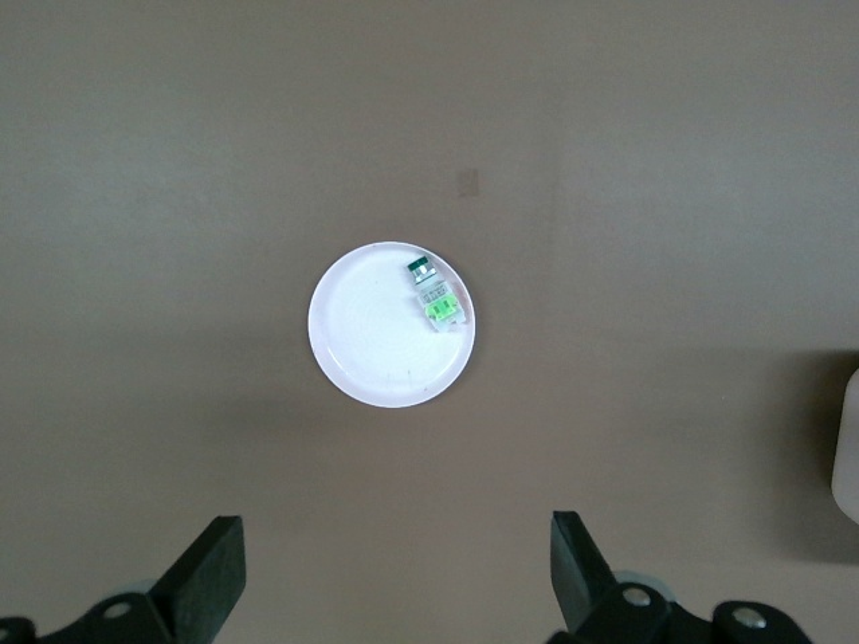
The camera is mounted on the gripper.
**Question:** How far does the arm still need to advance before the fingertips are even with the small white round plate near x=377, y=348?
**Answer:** 43.1 centimeters.

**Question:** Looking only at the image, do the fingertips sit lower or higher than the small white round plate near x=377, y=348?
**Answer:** Lower.

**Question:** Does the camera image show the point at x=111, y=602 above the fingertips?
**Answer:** No.

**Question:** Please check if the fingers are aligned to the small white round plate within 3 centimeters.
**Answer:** No.

